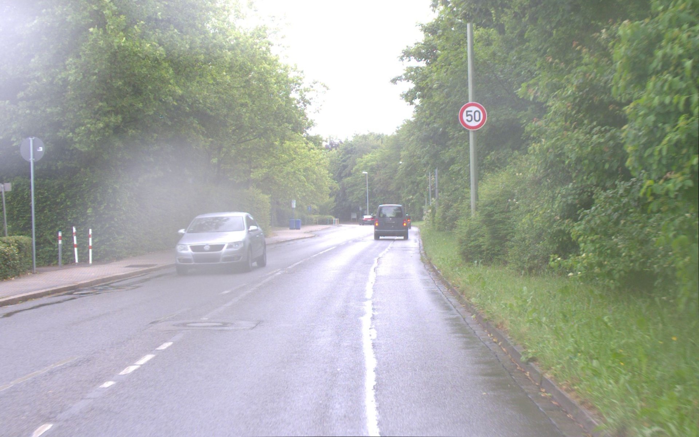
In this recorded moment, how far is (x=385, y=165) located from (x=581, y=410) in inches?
705

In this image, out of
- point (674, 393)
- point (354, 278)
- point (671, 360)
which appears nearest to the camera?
point (674, 393)

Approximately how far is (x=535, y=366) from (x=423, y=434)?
10.2 ft

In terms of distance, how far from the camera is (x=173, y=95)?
121 feet

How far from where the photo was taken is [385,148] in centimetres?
2660

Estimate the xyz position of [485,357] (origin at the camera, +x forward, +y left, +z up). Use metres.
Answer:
(12.66, -1.41, -1.44)

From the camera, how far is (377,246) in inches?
1052

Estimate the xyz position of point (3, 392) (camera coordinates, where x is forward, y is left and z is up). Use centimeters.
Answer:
(1020, 281, -144)

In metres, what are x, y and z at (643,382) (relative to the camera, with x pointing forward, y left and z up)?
(8.35, -1.98, -1.12)

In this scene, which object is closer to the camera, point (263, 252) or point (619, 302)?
point (619, 302)

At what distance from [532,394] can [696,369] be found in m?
1.86

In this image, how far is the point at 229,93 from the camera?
46.8m

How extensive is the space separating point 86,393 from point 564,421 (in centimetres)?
377

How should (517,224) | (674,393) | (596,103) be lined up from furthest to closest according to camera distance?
(517,224), (596,103), (674,393)

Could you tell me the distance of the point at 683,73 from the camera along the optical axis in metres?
9.08

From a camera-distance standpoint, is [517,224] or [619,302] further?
[517,224]

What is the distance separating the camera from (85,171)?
1635 inches

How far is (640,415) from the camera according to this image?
7621 mm

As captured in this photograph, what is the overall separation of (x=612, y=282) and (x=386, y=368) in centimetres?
444

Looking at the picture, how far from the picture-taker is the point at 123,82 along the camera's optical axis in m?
37.6

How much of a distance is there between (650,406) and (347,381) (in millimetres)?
3764

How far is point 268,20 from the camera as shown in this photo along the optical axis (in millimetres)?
59732

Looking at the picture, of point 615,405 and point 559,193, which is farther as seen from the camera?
point 559,193
